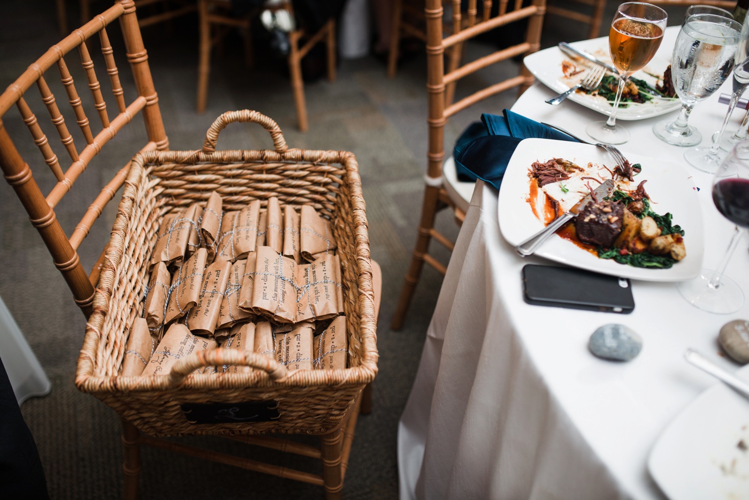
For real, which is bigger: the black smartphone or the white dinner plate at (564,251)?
the white dinner plate
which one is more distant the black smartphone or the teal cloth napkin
the teal cloth napkin
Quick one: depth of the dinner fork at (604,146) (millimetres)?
around 977 mm
